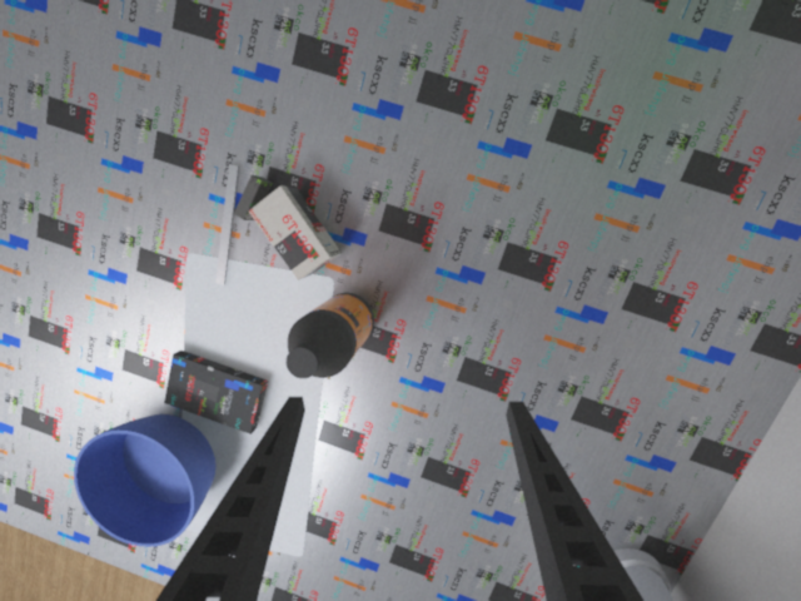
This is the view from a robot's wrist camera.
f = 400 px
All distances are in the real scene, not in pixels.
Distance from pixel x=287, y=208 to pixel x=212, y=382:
10.6 inches
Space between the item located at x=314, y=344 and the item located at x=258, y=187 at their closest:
5.4 inches
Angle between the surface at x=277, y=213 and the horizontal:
0°
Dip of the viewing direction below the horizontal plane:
76°
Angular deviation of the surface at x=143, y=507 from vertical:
14°
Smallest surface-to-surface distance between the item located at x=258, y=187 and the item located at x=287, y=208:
0.4 inches
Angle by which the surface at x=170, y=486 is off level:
0°
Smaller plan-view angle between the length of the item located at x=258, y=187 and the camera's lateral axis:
60°
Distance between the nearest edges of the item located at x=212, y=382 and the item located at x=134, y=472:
0.8 inches
